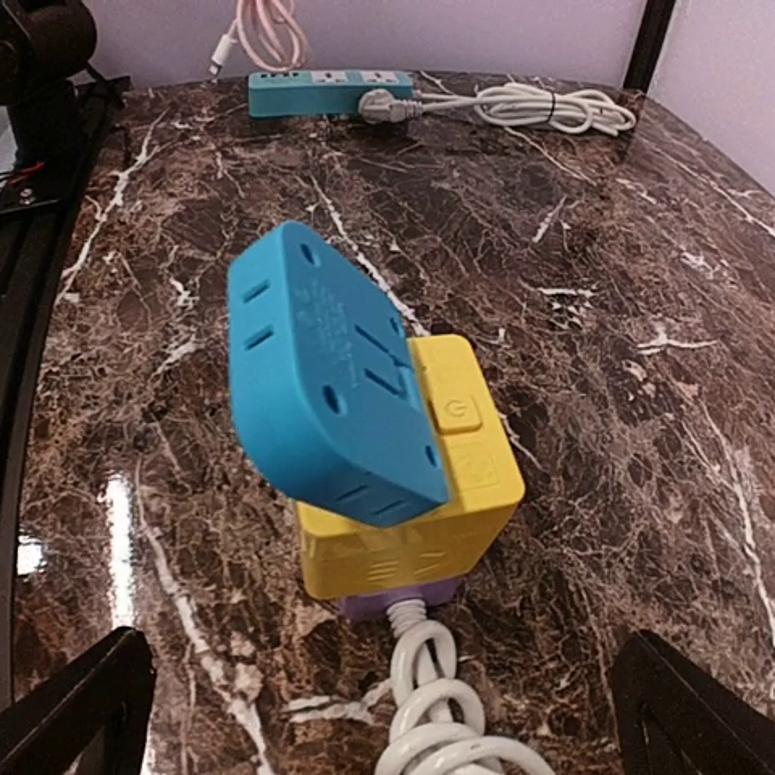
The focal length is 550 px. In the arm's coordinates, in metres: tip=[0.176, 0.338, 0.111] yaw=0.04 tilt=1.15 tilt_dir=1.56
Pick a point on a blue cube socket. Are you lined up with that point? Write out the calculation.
Blue cube socket: pixel (331, 420)
Spot straight below the gripper: (358, 723)
Error right in the picture ≈ -0.012 m
Error up in the picture ≈ 0.036 m
Picture right, in the arm's axes = (cos(yaw), sin(yaw)) = (cos(0.04), sin(0.04)) = (0.999, 0.040)
Picture up, in the arm's axes = (-sin(yaw), cos(yaw)) = (-0.040, 0.999)
Move = error right × picture right + error up × picture up = -0.012 × (0.999, 0.040) + 0.036 × (-0.040, 0.999) = (-0.013, 0.035) m
New position = tip + move = (0.176, 0.338) + (-0.013, 0.035) = (0.163, 0.373) m
Distance to move = √((-0.013)² + 0.035²) = 0.037 m
Lined up (within 0.02 m)? 0.037 ≥ 0.02, so no
